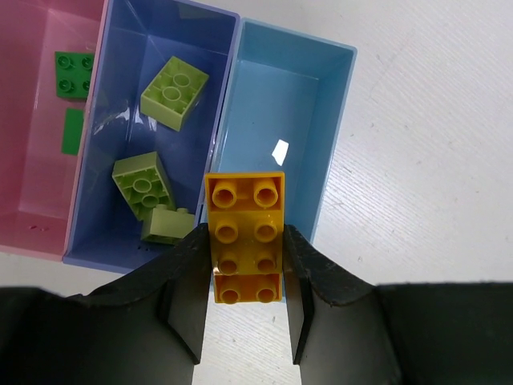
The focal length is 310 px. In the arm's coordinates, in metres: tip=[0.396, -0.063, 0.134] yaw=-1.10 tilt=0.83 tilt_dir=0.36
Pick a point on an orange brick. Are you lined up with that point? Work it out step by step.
Orange brick: at (244, 232)
Going straight down, the gripper lands at: (246, 231)
Offset right in the image: about -0.001 m
Offset up in the image: about 0.002 m
Image right, in the arm's axes = (cos(yaw), sin(yaw)) = (cos(-1.10), sin(-1.10)) = (0.454, -0.891)
Image up, in the arm's axes = (-sin(yaw), cos(yaw)) = (0.891, 0.454)
Move = offset right * image right + offset up * image up = -0.001 * (0.454, -0.891) + 0.002 * (0.891, 0.454) = (0.001, 0.002) m
New position = tip + move = (0.396, -0.063) + (0.001, 0.002) = (0.397, -0.061) m
Length of the move = sqrt(0.001^2 + 0.002^2) = 0.002 m
Lined up (within 0.02 m)? 0.002 < 0.02, so yes
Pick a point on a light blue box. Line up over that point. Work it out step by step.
Light blue box: at (276, 105)
Going straight down, the gripper lands at: (246, 231)
Offset right in the image: about 0.034 m
Offset up in the image: about 0.085 m
Image right, in the arm's axes = (cos(yaw), sin(yaw)) = (cos(-1.10), sin(-1.10)) = (0.454, -0.891)
Image up, in the arm's axes = (-sin(yaw), cos(yaw)) = (0.891, 0.454)
Move = offset right * image right + offset up * image up = 0.034 * (0.454, -0.891) + 0.085 * (0.891, 0.454) = (0.091, 0.008) m
New position = tip + move = (0.396, -0.063) + (0.091, 0.008) = (0.487, -0.055) m
Length of the move = sqrt(0.091^2 + 0.008^2) = 0.091 m
Lined up before the move (within 0.02 m)? 0.091 >= 0.02, so no
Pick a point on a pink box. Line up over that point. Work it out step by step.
Pink box: at (40, 185)
Going straight down, the gripper lands at: (246, 231)
Offset right in the image: about -0.154 m
Offset up in the image: about 0.021 m
Image right, in the arm's axes = (cos(yaw), sin(yaw)) = (cos(-1.10), sin(-1.10)) = (0.454, -0.891)
Image up, in the arm's axes = (-sin(yaw), cos(yaw)) = (0.891, 0.454)
Move = offset right * image right + offset up * image up = -0.154 * (0.454, -0.891) + 0.021 * (0.891, 0.454) = (-0.051, 0.147) m
New position = tip + move = (0.396, -0.063) + (-0.051, 0.147) = (0.345, 0.084) m
Length of the move = sqrt((-0.051)^2 + 0.147^2) = 0.156 m
Lined up before the move (within 0.02 m)? 0.156 >= 0.02, so no
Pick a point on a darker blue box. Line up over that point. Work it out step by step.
Darker blue box: at (191, 136)
Going straight down, the gripper lands at: (246, 231)
Offset right in the image: about -0.034 m
Offset up in the image: about 0.059 m
Image right, in the arm's axes = (cos(yaw), sin(yaw)) = (cos(-1.10), sin(-1.10)) = (0.454, -0.891)
Image up, in the arm's axes = (-sin(yaw), cos(yaw)) = (0.891, 0.454)
Move = offset right * image right + offset up * image up = -0.034 * (0.454, -0.891) + 0.059 * (0.891, 0.454) = (0.037, 0.057) m
New position = tip + move = (0.396, -0.063) + (0.037, 0.057) = (0.433, -0.006) m
Length of the move = sqrt(0.037^2 + 0.057^2) = 0.068 m
Lined up before the move (within 0.02 m)? 0.068 >= 0.02, so no
